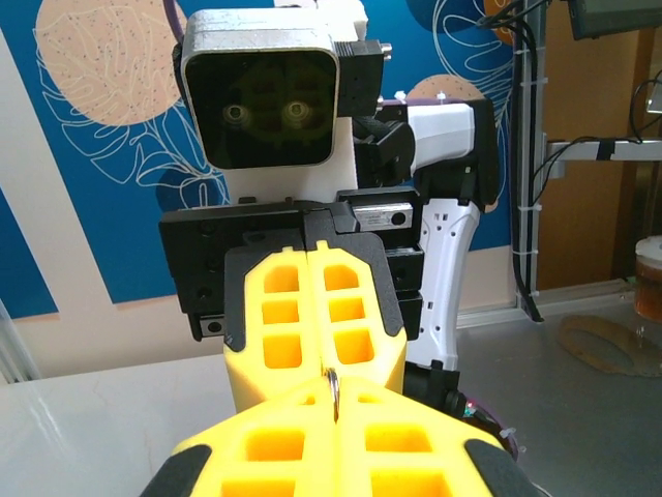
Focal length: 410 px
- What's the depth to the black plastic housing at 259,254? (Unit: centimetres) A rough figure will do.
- 13 centimetres.
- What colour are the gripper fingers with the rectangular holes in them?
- Bright yellow
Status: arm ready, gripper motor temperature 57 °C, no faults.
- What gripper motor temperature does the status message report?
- The gripper motor temperature is reported as 57 °C.
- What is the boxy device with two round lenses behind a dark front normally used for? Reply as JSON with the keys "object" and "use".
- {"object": "camera", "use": "capturing images of what is in front of it"}
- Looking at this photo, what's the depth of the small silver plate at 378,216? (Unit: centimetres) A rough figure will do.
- 16 centimetres.
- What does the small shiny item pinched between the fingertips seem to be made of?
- Silvery metal
